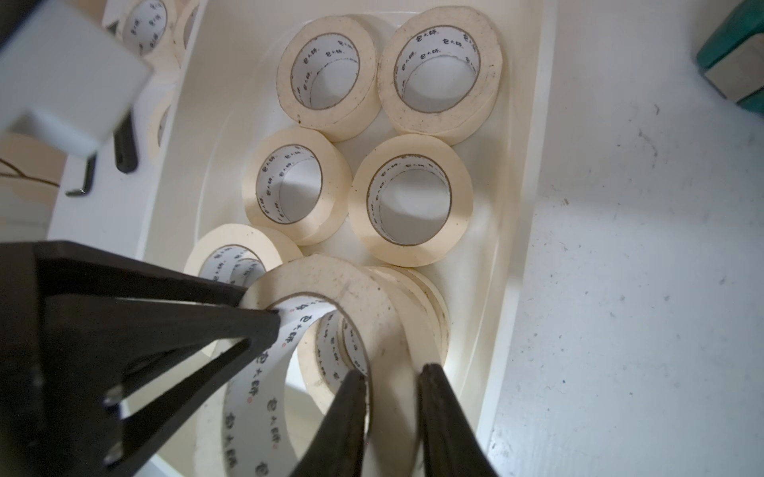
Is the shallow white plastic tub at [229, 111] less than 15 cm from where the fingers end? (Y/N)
N
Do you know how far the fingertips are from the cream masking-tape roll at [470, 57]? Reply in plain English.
Straight-line range from the fingertips to the cream masking-tape roll at [470, 57]: 28.4 cm.
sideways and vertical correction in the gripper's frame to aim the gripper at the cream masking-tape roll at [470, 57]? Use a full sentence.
To line the gripper up with the cream masking-tape roll at [470, 57] in its own frame, it should move 7.8 cm right and 11.7 cm up.
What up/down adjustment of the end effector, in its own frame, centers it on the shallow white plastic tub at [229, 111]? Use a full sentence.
The TCP, moving up or down in the tool frame to center on the shallow white plastic tub at [229, 111], needs to go 6.9 cm up.
